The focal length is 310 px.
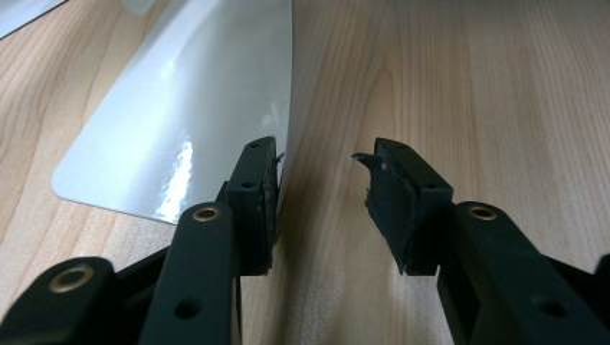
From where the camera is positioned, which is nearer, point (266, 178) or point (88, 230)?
point (266, 178)

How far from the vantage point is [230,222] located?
61 mm

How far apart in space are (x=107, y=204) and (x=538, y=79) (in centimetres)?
18.6

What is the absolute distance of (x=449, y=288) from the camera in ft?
0.220

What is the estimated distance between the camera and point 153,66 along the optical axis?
13.8 centimetres

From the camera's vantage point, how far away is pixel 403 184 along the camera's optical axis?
0.076 meters

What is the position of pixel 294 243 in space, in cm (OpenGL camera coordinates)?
(-0.4, -2.3, -10.3)

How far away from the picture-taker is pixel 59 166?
4.53 inches

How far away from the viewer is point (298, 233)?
0.105 metres

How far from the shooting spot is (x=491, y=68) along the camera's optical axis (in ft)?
0.470

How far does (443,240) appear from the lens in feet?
0.233

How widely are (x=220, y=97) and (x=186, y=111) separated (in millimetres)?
15

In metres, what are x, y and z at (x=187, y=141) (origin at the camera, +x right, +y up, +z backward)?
(-0.042, 0.011, -0.113)

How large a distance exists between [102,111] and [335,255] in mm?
110

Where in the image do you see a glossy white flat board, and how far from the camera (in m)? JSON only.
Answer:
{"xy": [194, 101], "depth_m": 0.125}

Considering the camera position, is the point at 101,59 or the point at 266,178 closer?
the point at 266,178

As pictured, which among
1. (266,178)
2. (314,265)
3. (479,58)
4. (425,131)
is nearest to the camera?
(266,178)

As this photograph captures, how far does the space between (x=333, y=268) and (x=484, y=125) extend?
86 mm
